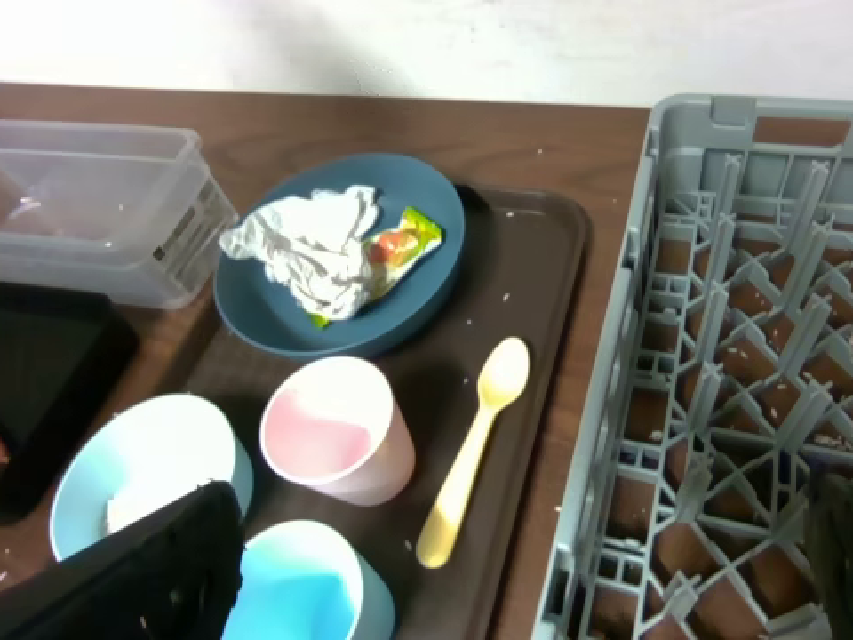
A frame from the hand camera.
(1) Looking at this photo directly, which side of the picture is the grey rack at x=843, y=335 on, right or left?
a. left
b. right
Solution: b.
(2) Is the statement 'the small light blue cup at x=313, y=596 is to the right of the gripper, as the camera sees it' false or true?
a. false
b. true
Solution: a.
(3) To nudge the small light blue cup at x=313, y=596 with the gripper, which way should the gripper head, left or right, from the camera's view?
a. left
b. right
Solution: a.
